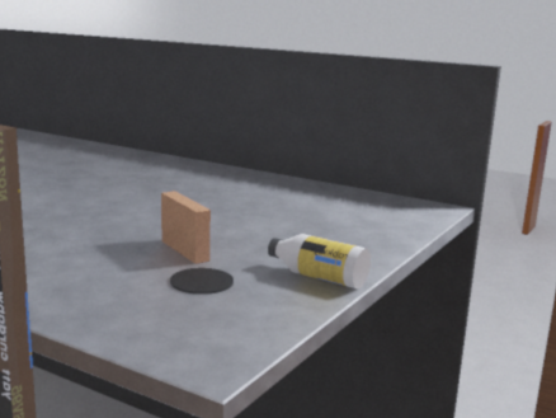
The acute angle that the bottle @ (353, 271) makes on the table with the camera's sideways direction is 31 deg.
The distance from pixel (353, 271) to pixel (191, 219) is 26.6 centimetres.
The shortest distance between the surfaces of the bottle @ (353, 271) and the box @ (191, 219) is 9.2 centimetres.
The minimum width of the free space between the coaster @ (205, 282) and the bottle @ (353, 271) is 7.3 centimetres.
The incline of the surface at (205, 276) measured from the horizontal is 0 deg.
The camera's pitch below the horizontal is 16 deg.
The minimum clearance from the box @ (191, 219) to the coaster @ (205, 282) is 2.6 centimetres.
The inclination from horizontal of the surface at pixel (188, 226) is 90 deg.
